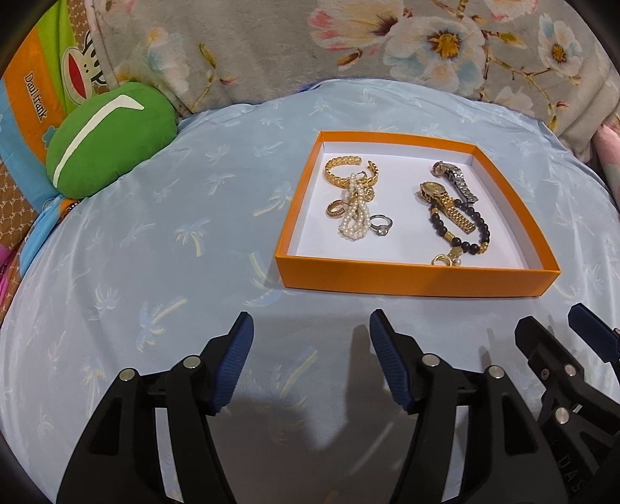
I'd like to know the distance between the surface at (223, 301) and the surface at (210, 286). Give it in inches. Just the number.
0.7
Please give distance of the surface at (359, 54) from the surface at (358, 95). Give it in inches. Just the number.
4.2
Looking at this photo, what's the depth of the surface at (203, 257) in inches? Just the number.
7.1
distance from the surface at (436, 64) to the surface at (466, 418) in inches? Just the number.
21.0
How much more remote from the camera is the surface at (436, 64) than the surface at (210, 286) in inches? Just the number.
5.8
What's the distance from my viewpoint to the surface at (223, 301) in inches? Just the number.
6.0
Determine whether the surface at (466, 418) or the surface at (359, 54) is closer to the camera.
surface at (466, 418)
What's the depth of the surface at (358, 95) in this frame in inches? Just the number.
13.6
